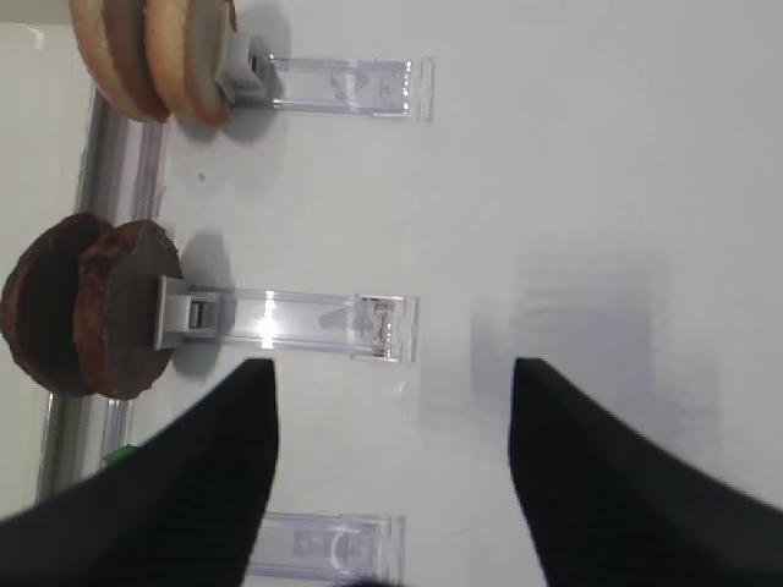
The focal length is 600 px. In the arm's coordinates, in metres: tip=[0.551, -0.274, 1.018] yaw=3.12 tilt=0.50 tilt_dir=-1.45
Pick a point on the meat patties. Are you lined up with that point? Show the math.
Meat patties: at (92, 307)
Spot straight below the gripper: (420, 363)
Gap right in the picture: about -0.142 m
Gap up in the picture: about 0.027 m
Picture right, in the arm's axes = (cos(yaw), sin(yaw)) = (cos(3.12), sin(3.12)) = (-1.000, 0.022)
Picture up, in the arm's axes = (-sin(yaw), cos(yaw)) = (-0.022, -1.000)
Move = gap right * picture right + gap up * picture up = -0.142 * (-1.000, 0.022) + 0.027 * (-0.022, -1.000) = (0.141, -0.030) m
New position = tip + move = (0.551, -0.274) + (0.141, -0.030) = (0.692, -0.304) m
Distance to move = sqrt(0.141^2 + (-0.030)^2) = 0.144 m
Lined up (within 0.02 m)? 0.144 >= 0.02, so no
